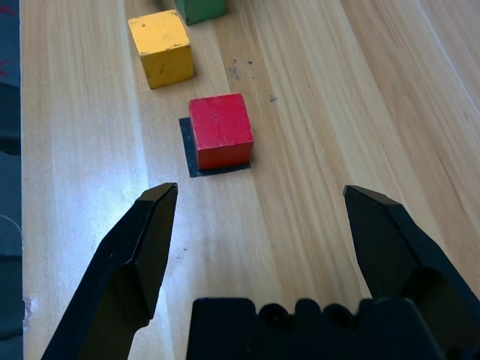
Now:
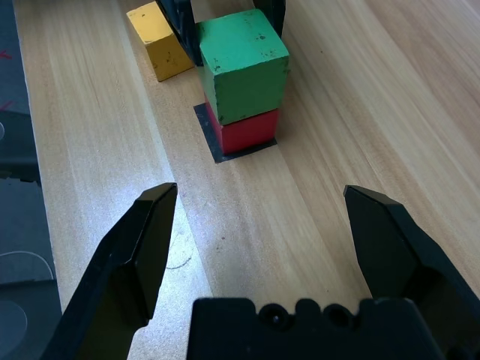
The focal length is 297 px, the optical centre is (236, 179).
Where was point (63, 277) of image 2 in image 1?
[29, 264]
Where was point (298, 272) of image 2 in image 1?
[247, 291]
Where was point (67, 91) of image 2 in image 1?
[60, 83]
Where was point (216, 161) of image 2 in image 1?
[191, 175]
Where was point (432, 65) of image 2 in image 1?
[406, 116]
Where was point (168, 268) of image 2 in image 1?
hidden
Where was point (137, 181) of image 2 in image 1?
[114, 182]
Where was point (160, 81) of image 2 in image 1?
[151, 88]
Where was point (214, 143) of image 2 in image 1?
[192, 158]
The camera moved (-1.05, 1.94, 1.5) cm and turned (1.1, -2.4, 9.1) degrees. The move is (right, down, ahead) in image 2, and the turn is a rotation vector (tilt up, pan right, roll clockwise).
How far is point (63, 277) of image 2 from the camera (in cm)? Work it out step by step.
Same point in image 1: (29, 264)
Lens distortion: small
Without the rotation = (29, 264) rotated by (-1.1, 2.4, -9.1) degrees = (62, 298)
Parallax in y = 298 - 277 = 21 px
Pixels from centre = 298 - 179 = 119 px
Depth = (focal length × move down - pixels from centre × move ahead) / parallax = (297 × 1.94 - 119 × 1.5) / 21 = (576.18 - 178.5) / 21 = 397.68 / 21 = 18.9 cm
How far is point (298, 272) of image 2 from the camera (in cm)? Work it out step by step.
Same point in image 1: (247, 291)
Lens distortion: small
Without the rotation = (247, 291) rotated by (-1.1, 2.4, -9.1) degrees = (278, 294)
Parallax in y = 294 - 272 = 22 px
Pixels from centre = 294 - 179 = 115 px
Depth = (focal length × move down - pixels from centre × move ahead) / parallax = (297 × 1.94 - 115 × 1.5) / 22 = (576.18 - 172.5) / 22 = 403.68 / 22 = 18.3 cm
